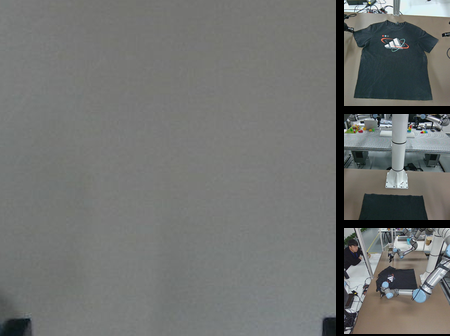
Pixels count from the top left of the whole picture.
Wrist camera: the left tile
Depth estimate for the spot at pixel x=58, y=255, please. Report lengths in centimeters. 22.4 centimeters
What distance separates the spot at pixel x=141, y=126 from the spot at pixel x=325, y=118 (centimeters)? 10.3 centimeters
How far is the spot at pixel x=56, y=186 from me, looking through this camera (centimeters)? 23.5 centimeters
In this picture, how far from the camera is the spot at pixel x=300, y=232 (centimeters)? 25.4 centimeters
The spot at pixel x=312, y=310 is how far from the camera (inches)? 9.5 inches
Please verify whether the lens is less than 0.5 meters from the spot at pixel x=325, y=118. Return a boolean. true
